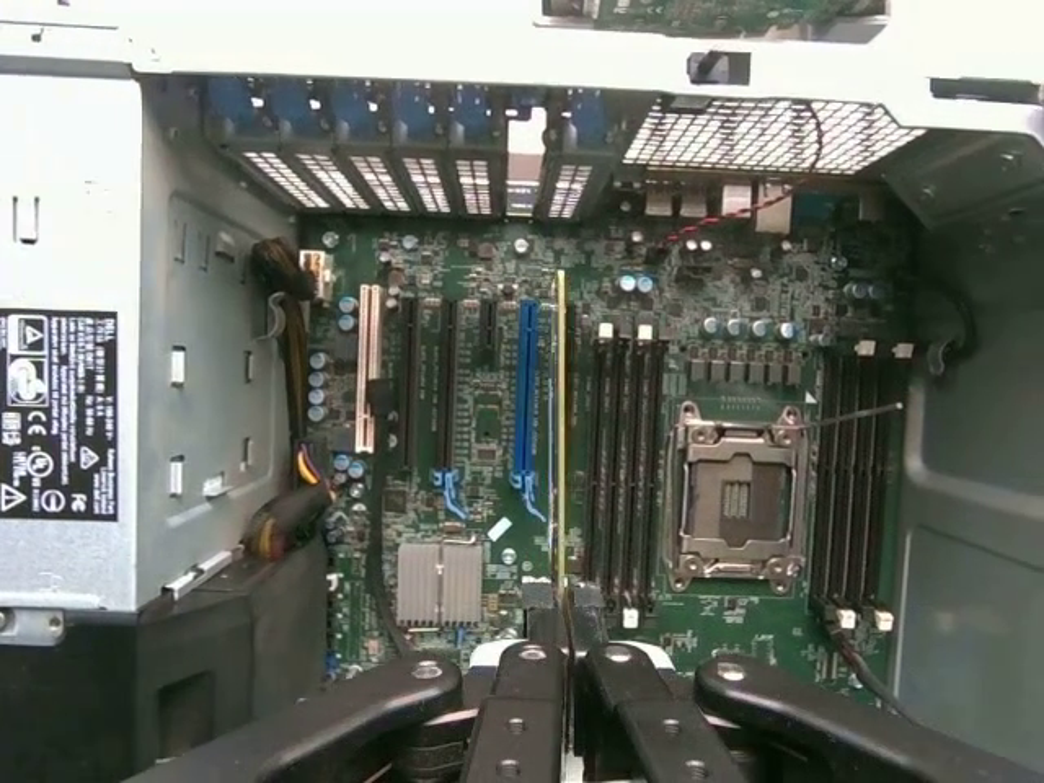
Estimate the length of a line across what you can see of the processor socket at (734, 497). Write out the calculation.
Physical size ~ 8.3 cm
Edge pixels: (732, 578), (737, 423)
Size in pixels = sqrt((737 - 732)**2 + (578 - 423)**2) = 155 px
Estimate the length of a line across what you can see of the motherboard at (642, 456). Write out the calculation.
Physical size ~ 31.1 cm
Edge pixels: (315, 454), (897, 459)
Size in pixels = sqrt((897 - 315)**2 + (459 - 454)**2) = 582 px
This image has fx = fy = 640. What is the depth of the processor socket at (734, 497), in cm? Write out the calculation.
Distance from the camera = focal length * physical size / size in pixels = 640 * 8.3 / 155 = 34.3 cm
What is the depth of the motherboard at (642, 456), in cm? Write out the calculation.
Distance from the camera = focal length * physical size / size in pixels = 640 * 31.1 / 582 = 34.2 cm
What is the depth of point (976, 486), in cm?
29.9
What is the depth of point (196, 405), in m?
0.236
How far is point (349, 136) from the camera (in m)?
0.229
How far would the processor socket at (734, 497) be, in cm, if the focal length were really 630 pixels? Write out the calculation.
Distance from the camera = focal length * physical size / size in pixels = 630 * 8.3 / 155 = 33.7 cm
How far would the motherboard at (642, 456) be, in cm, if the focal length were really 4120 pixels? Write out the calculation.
Distance from the camera = focal length * physical size / size in pixels = 4120 * 31.1 / 582 = 220.2 cm
